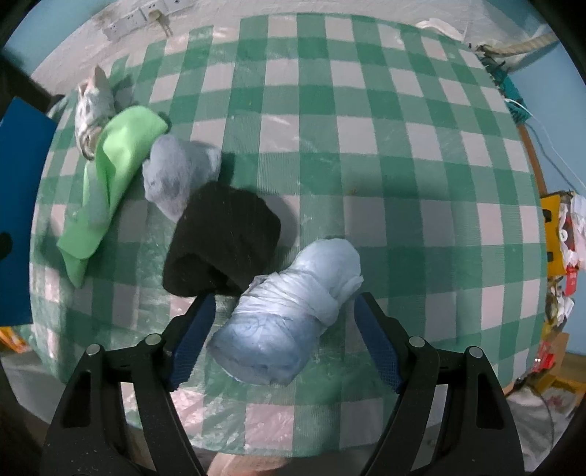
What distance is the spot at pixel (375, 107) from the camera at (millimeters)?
I'd estimate 159 millimeters.

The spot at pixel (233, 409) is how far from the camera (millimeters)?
I'd say 126 millimeters.

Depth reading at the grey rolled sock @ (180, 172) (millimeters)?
Roughly 124 millimeters from the viewpoint.

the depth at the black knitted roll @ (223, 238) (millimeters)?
The camera is 112 millimeters from the black knitted roll @ (223, 238).

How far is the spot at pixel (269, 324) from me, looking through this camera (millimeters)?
The depth is 94 millimeters.

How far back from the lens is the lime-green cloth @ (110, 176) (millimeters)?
Depth: 151 millimeters.

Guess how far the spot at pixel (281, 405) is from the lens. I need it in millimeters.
It's 127 millimeters away.

